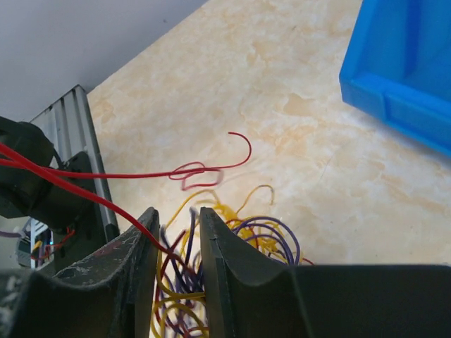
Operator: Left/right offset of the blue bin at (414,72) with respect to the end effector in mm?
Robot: Right by 210 millimetres
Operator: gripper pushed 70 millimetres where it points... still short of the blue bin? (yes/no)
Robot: Yes
